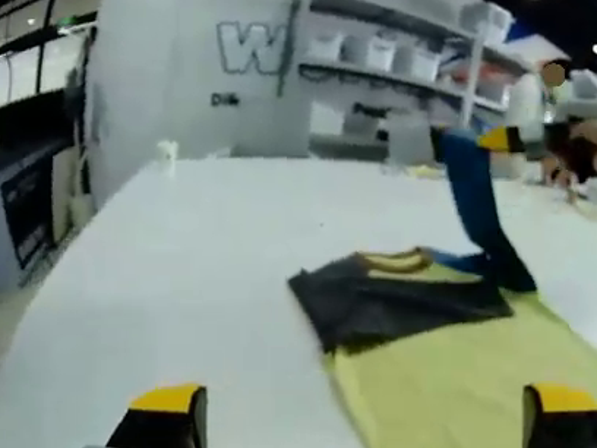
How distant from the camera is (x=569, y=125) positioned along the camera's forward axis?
26.0cm

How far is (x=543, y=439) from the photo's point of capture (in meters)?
0.051

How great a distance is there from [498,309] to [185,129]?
105.96 inches

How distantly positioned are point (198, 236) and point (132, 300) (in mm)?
187

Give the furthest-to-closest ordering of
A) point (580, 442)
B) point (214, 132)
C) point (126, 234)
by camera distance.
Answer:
1. point (214, 132)
2. point (126, 234)
3. point (580, 442)

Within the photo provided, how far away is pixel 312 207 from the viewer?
26.68 inches

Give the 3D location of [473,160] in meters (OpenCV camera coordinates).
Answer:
(0.239, -0.095, 0.380)

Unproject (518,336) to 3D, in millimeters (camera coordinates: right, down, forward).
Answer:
(279, 143, 309)

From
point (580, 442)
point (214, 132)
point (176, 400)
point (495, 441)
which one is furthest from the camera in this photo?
point (214, 132)

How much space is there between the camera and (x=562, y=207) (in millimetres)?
1041

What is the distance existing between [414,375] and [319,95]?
9.018ft

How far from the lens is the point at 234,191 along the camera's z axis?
2.462 feet

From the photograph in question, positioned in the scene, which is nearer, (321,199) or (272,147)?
(321,199)

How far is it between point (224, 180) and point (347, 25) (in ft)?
8.078

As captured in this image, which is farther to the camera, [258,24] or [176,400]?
[258,24]

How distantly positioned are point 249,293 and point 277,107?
166.4 centimetres

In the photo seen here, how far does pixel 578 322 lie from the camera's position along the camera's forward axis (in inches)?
12.75

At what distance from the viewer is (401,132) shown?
82.78 inches

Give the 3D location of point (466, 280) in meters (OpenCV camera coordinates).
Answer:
(0.257, 0.086, 0.426)

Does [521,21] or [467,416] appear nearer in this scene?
[467,416]

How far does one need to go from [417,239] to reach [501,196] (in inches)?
26.76

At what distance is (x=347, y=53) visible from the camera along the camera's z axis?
2.199 meters

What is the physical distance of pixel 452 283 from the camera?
417mm
